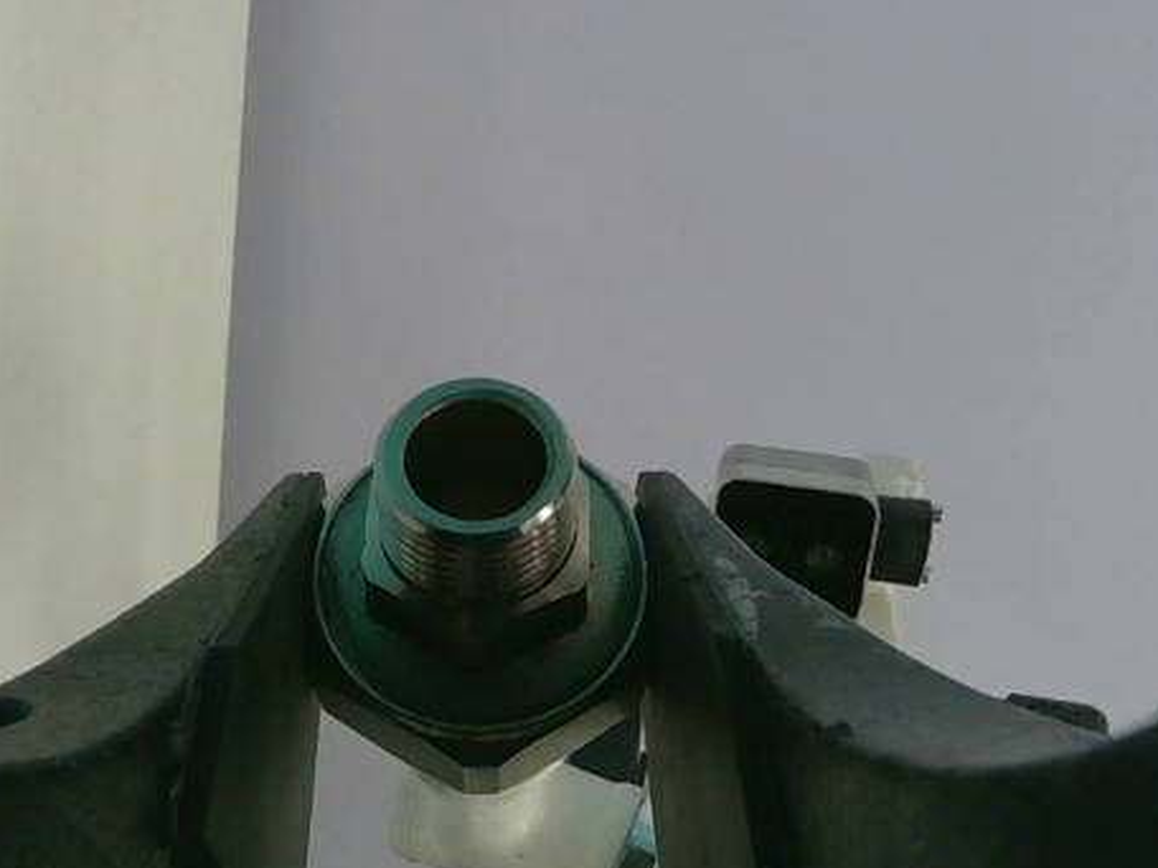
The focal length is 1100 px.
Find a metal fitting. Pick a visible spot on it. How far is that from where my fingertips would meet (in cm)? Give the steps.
Where the fingertips would meet: pixel (485, 499), depth ≈ 14.9 cm
Metal fitting: pixel (478, 585), depth ≈ 11.1 cm
Ahead = object depth − fingertip depth = 11.1 − 14.9 = -3.8 cm
Right of the fingertips ≈ 0.0 cm
Down from the fingertips ≈ 0.4 cm
Distance = √(ahead² + right² + down²) = √((-3.8)² + 0.0² + 0.4²) = 3.8 cm
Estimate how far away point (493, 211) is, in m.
0.756
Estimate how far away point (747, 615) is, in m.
0.095
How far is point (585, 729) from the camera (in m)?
0.125
